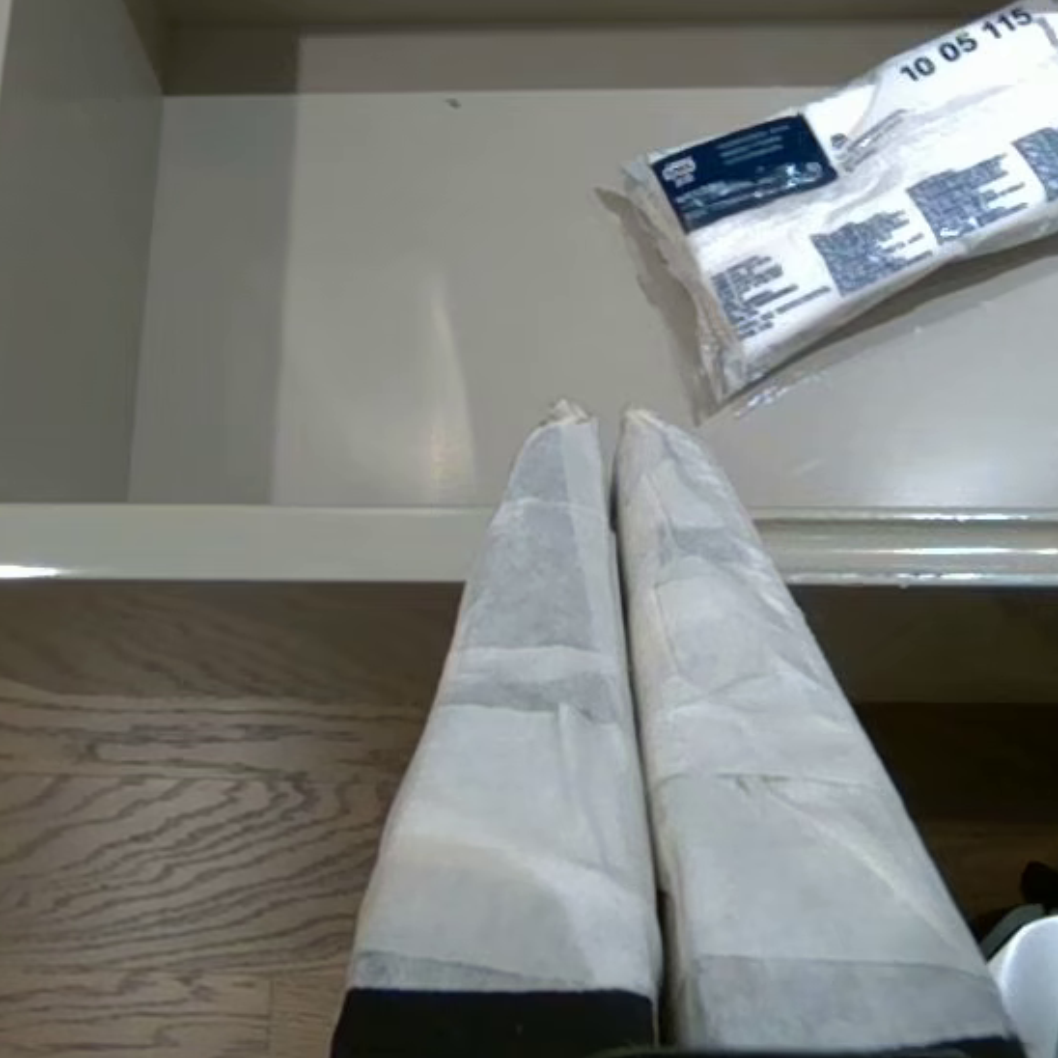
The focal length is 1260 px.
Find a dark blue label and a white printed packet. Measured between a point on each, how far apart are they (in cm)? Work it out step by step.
Dark blue label: pixel (753, 167), depth ≈ 52.2 cm
White printed packet: pixel (977, 141), depth ≈ 50.2 cm
Offset in the image plane ≈ 8.6 cm
Depth offset = 52.2 − 50.2 = 2.0 cm
Total distance = √(offset in the image plane² + depth offset²) = √(8.6² + 2.0²) = 8.8 cm
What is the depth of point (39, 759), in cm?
89.3
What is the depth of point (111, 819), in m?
0.88
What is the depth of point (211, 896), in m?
0.86
